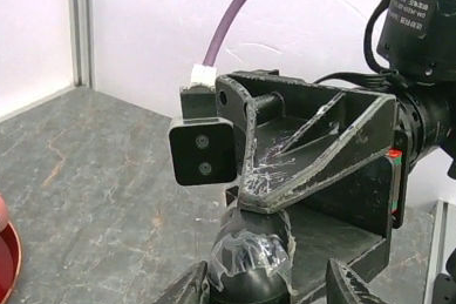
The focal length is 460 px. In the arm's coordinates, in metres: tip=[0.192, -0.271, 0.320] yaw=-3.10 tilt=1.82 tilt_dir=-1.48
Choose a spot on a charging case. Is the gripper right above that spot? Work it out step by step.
Charging case: pixel (244, 272)
Spot straight below the gripper: (268, 272)
Offset right in the image ≈ -0.009 m
Offset up in the image ≈ -0.017 m
Image right, in the arm's axes = (cos(yaw), sin(yaw)) = (cos(-3.10), sin(-3.10)) = (-0.999, -0.042)
Image up, in the arm's axes = (-sin(yaw), cos(yaw)) = (0.042, -0.999)
Move = offset right × image right + offset up × image up = -0.009 × (-0.999, -0.042) + (-0.017) × (0.042, -0.999) = (0.008, 0.017) m
New position = tip + move = (0.192, -0.271) + (0.008, 0.017) = (0.200, -0.254) m
Distance to move = √(0.008² + 0.017²) = 0.019 m
Lined up (within 0.02 m)? 0.019 < 0.02, so yes
